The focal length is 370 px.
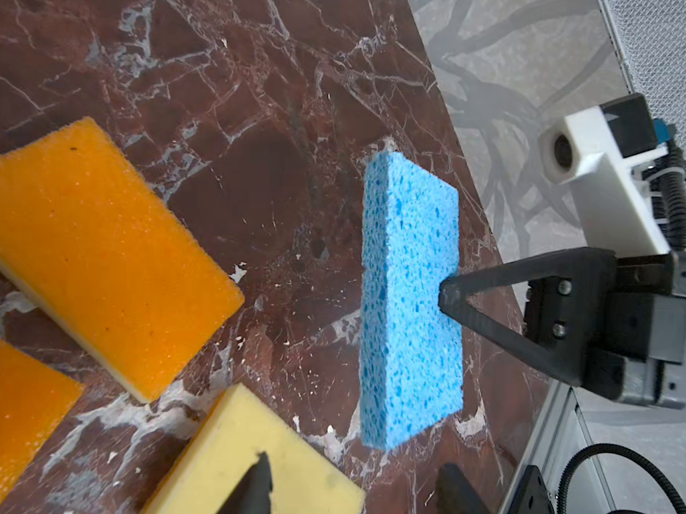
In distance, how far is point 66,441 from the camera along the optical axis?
164 mm

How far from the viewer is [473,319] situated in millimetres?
196

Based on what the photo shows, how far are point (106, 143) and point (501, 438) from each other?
446 millimetres

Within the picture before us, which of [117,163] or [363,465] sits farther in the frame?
[363,465]

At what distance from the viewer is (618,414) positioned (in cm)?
55.4

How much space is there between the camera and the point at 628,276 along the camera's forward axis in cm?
18.1

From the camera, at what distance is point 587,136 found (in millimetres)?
193

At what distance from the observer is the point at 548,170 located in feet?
0.733

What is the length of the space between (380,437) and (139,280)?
13.3cm

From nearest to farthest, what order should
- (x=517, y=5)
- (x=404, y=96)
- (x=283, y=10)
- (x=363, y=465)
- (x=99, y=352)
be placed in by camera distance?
(x=99, y=352), (x=363, y=465), (x=283, y=10), (x=404, y=96), (x=517, y=5)

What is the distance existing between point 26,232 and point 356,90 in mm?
310

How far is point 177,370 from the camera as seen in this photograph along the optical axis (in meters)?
0.184

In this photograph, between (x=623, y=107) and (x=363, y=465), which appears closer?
(x=623, y=107)

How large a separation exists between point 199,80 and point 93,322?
0.557 feet

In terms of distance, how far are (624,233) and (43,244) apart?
0.281 meters

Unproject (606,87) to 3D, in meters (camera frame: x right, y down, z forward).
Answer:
(0.336, -0.201, 0.468)

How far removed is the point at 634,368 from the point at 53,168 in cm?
27.1

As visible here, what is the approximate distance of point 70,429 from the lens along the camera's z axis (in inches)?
6.53

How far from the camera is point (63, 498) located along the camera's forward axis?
0.519ft

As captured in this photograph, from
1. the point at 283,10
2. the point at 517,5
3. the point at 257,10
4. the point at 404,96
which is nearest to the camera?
the point at 257,10

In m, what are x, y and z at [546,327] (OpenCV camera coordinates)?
(0.110, 0.036, 0.195)

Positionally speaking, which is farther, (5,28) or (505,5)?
(505,5)

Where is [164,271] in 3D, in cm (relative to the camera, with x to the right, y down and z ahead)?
(-9.1, 0.8, 19.2)
